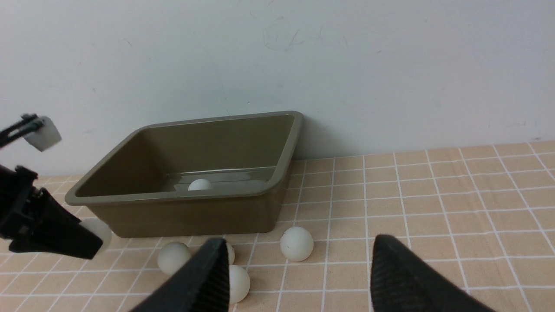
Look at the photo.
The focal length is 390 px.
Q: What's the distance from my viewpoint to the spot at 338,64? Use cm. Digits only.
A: 58
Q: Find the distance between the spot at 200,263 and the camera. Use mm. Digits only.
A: 98
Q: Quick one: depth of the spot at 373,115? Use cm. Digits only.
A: 62
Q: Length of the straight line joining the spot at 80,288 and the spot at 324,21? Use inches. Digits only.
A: 19
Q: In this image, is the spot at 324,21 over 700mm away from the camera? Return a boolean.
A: False
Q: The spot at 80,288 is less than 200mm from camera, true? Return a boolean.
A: False
